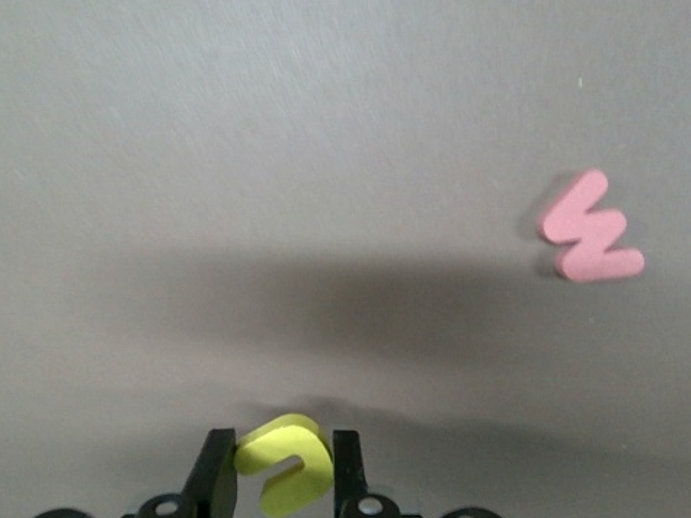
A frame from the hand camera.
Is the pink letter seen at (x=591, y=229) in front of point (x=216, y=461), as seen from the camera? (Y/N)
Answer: N.
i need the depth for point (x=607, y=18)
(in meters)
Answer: 0.175 m.
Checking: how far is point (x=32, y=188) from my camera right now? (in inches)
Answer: 7.1 in.
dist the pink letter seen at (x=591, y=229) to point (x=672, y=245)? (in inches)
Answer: 1.2 in.
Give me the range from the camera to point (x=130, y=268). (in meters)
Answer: 0.186 m.
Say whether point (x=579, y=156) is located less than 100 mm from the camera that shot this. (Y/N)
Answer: N.
